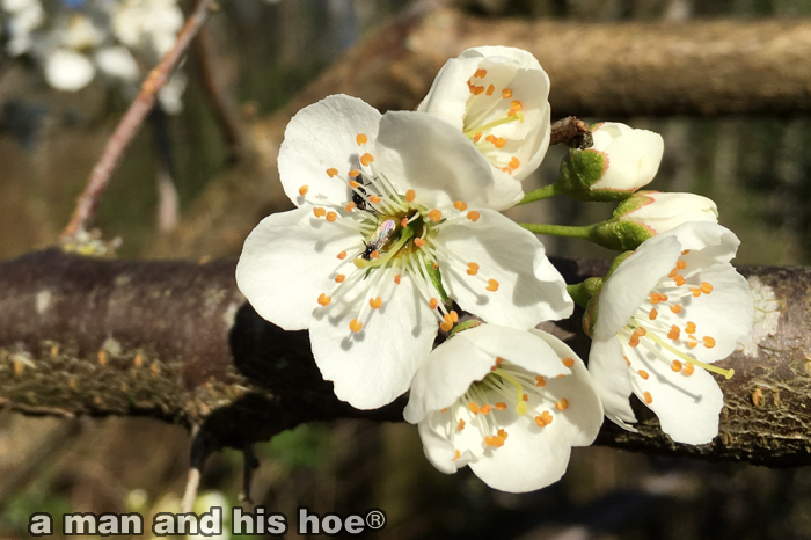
the white petal at [475, 364] overall length (centimetres): 1.1
